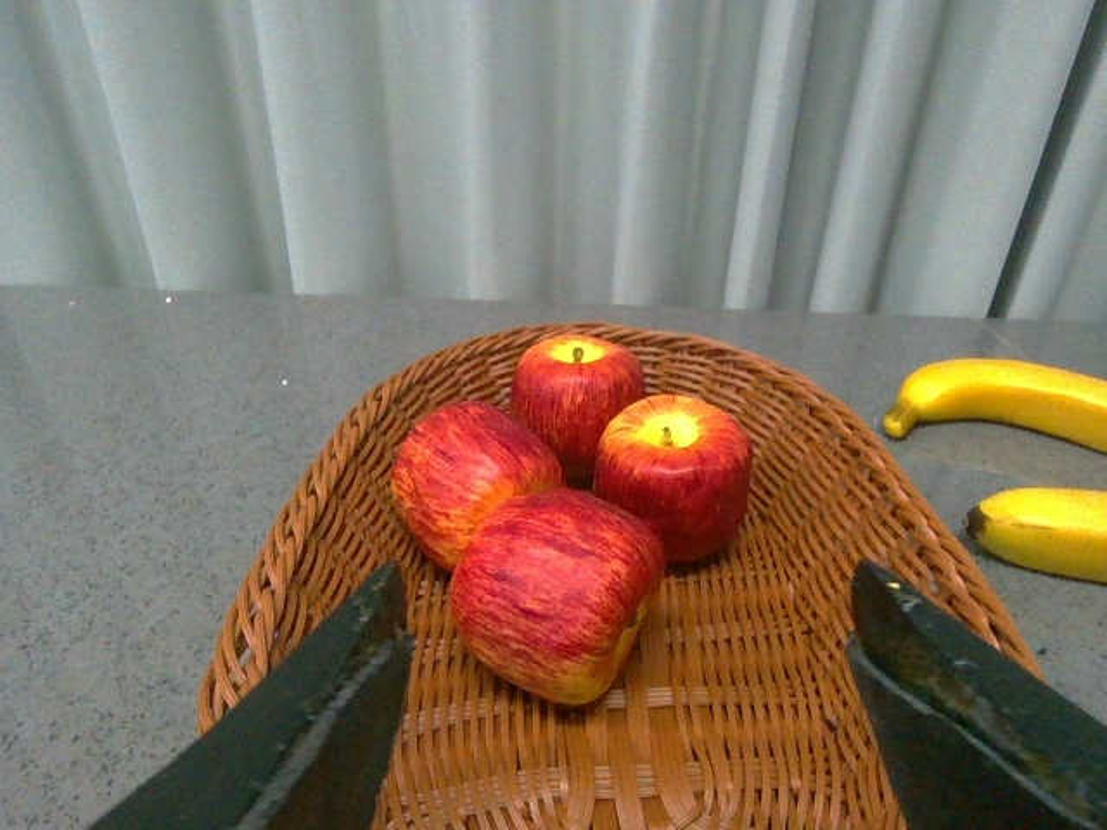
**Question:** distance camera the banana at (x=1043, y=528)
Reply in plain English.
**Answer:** The z-distance from the camera to the banana at (x=1043, y=528) is 0.312 m.

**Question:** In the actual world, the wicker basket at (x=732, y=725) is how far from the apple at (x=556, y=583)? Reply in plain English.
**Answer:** The direct distance between the wicker basket at (x=732, y=725) and the apple at (x=556, y=583) works out to 0.085 m.

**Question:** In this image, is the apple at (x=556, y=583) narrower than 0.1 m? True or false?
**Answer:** true

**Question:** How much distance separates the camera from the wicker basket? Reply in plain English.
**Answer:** The wicker basket is at a depth of 0.239 m.

